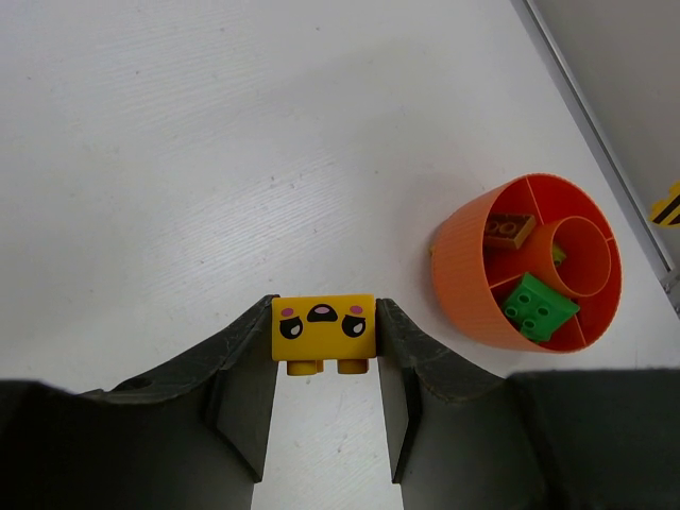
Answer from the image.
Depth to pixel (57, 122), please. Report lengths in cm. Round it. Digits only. 32
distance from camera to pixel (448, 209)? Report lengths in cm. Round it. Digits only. 42
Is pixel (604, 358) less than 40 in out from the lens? yes
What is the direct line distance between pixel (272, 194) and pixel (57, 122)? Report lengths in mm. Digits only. 171
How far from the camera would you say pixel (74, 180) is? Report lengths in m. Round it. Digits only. 0.31
